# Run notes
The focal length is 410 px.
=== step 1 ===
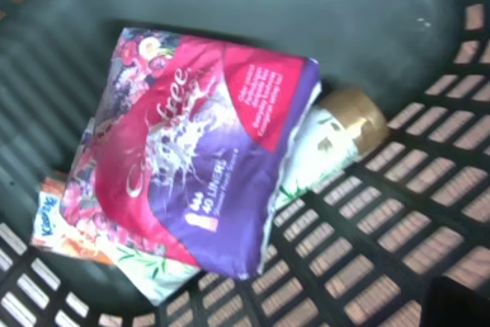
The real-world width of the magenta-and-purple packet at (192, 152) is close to 12 cm.
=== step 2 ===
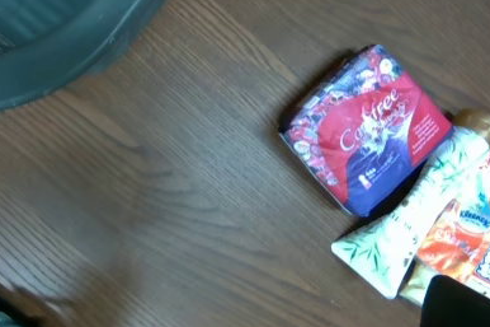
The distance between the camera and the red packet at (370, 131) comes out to 38 cm.
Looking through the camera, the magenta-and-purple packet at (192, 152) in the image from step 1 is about 23 cm away.
